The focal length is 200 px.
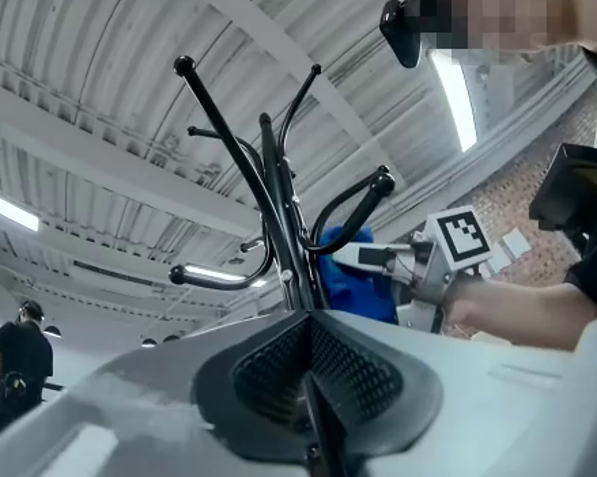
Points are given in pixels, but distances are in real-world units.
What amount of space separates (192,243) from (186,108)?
2.065 m

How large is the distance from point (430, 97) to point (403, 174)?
1067mm

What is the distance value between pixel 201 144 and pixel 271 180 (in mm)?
1815

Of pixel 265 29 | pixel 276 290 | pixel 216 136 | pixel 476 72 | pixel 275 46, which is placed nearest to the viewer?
pixel 216 136

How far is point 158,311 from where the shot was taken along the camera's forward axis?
4.284 meters

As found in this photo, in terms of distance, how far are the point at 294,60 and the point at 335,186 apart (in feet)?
5.352

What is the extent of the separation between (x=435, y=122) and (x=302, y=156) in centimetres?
157.9

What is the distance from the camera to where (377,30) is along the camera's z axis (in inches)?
40.97

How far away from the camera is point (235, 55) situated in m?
1.106

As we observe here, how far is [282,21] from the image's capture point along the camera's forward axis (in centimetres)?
95.0

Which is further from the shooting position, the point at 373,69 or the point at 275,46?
the point at 373,69

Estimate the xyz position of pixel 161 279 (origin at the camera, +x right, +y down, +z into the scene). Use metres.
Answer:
(-2.334, 0.750, 3.173)

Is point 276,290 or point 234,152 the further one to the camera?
point 276,290

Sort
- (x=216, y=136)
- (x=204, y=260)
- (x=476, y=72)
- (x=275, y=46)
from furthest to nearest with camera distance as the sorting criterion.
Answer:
(x=204, y=260) → (x=476, y=72) → (x=275, y=46) → (x=216, y=136)

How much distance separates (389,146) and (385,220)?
3.510 ft

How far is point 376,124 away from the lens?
1.807 meters

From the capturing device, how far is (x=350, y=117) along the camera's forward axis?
4.857ft

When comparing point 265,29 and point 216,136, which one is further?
point 265,29

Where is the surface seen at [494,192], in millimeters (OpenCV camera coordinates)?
(2422, -491, 1886)

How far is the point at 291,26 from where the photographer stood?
0.989m

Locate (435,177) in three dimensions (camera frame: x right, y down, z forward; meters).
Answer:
(1.667, -0.703, 2.113)

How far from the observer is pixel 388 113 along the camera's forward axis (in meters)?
1.718

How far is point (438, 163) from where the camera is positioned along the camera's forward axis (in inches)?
92.83
